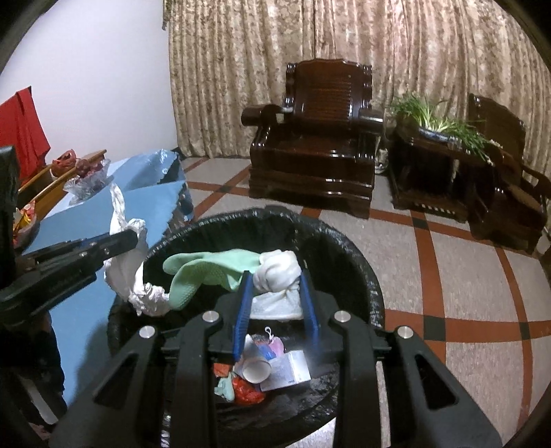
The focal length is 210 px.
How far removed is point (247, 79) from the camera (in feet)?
5.651

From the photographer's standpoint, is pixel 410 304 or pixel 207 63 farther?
pixel 207 63

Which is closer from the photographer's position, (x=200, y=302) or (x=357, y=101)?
(x=200, y=302)

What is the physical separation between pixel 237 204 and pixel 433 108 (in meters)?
1.693

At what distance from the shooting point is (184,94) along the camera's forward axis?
1.986 m

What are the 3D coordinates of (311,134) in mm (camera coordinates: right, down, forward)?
(279, -727, 1555)

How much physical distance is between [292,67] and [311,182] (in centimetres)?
104.6

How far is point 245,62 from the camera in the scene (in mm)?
1614

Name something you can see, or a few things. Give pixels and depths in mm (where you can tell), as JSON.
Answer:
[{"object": "bin", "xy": [348, 248], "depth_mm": 262}, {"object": "plant stand", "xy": [434, 138], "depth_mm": 944}, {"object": "glass fruit bowl", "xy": [86, 176]}, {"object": "green rubber glove", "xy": [203, 269], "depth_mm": 139}]

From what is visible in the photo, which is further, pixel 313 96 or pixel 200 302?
pixel 313 96

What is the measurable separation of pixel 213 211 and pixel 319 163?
734 millimetres

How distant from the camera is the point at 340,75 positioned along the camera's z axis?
1288 millimetres

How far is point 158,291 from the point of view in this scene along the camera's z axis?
0.516ft

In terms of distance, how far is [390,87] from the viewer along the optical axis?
121.9 centimetres

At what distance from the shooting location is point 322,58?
1313 mm

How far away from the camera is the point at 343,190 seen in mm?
1147

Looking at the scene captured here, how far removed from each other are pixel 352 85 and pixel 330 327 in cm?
173.9

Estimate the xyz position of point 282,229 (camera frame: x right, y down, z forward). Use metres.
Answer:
(0.010, 0.006, 0.328)
